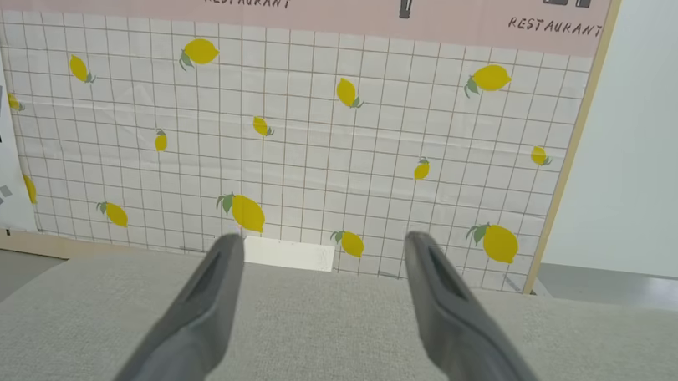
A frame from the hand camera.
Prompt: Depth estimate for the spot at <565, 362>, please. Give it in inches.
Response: 13.4 inches

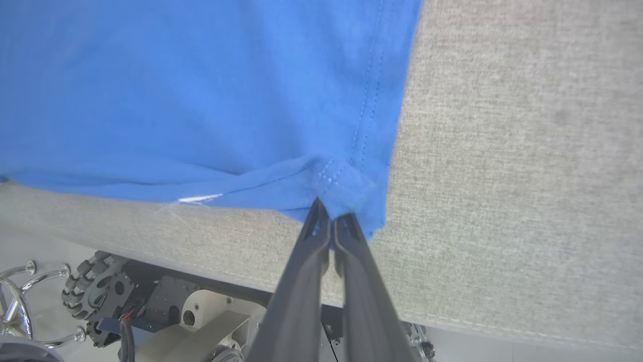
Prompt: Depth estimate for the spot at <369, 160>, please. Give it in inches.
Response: 4.5 inches

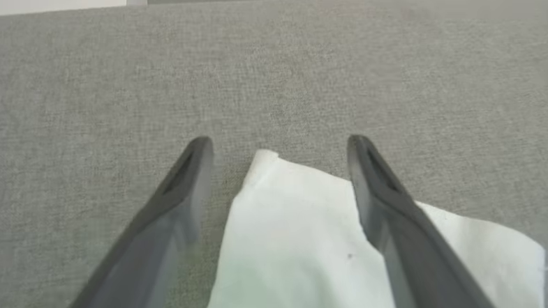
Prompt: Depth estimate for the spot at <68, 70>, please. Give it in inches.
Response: 6.3 inches

